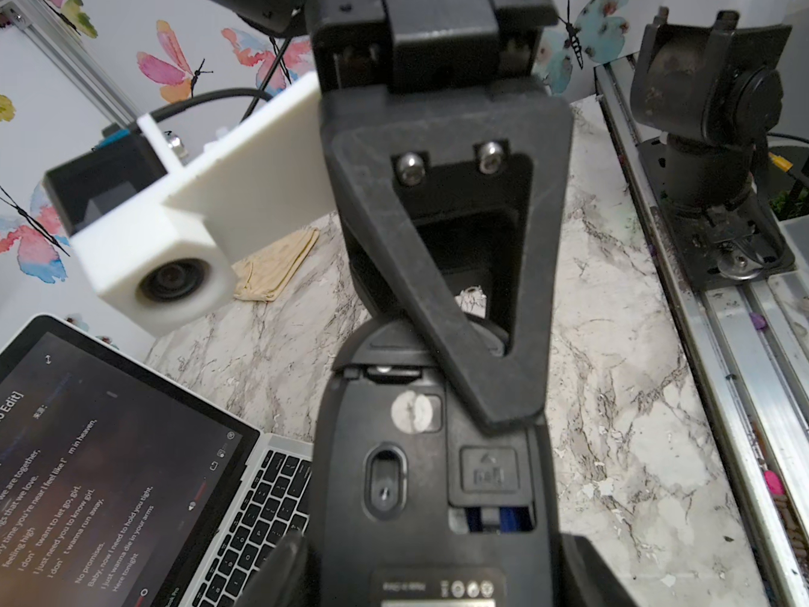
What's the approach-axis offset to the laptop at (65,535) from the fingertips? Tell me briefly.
Something like 14.0 cm.

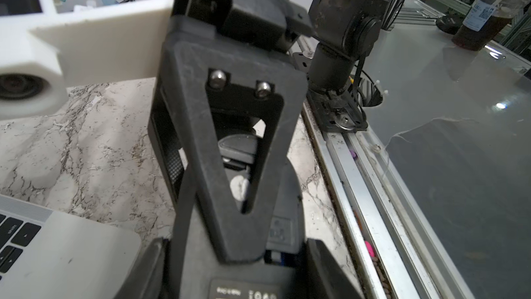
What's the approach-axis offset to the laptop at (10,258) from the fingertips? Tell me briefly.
Something like 5.5 cm.

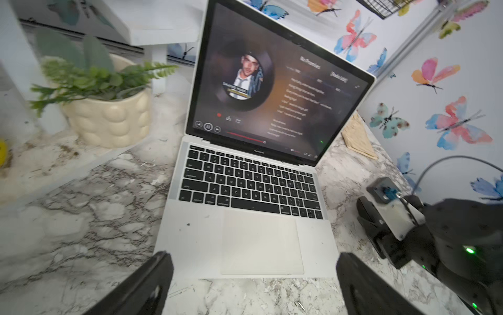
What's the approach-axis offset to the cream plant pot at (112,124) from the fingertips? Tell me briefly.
Something like 15.6 cm.

